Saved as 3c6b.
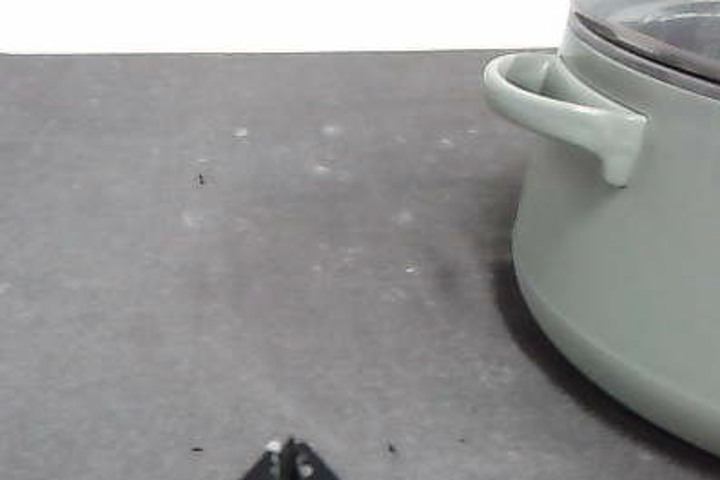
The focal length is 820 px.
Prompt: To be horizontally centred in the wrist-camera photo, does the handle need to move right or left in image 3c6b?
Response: left

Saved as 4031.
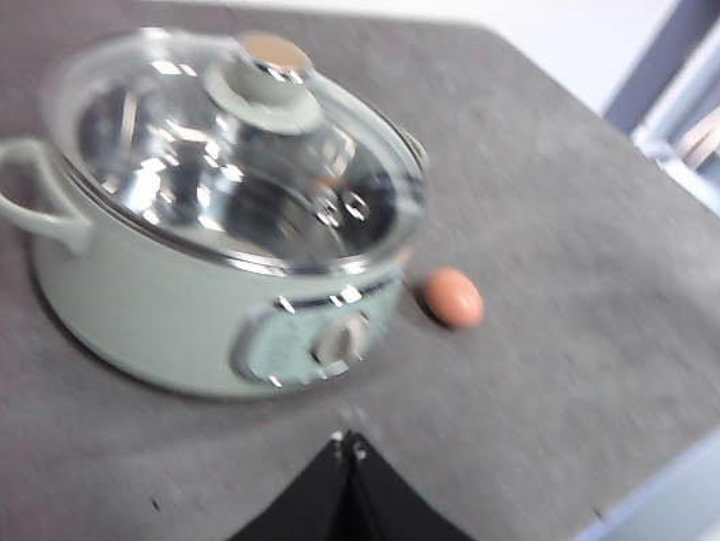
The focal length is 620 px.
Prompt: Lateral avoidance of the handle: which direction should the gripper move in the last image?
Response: right

